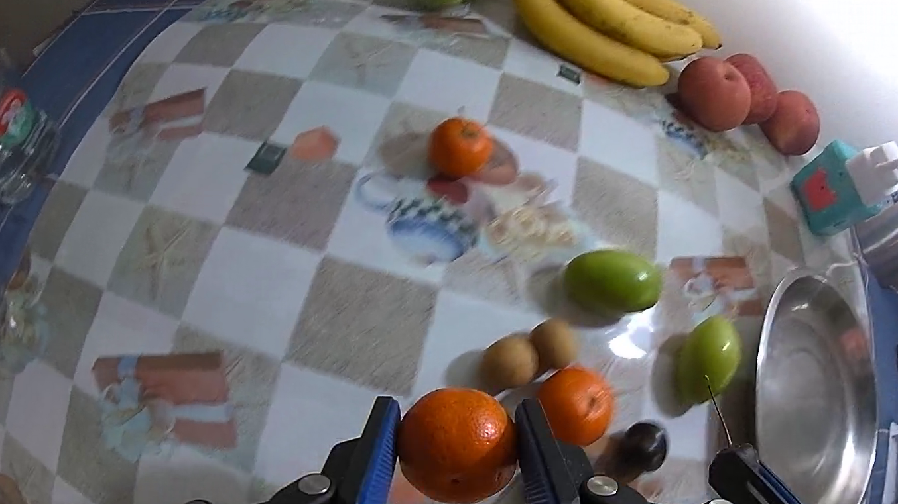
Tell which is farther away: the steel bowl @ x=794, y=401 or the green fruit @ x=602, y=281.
steel bowl
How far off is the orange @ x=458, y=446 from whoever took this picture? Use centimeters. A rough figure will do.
10
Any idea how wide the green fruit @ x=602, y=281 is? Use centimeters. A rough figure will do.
4
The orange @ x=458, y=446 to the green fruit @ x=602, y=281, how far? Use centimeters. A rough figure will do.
14
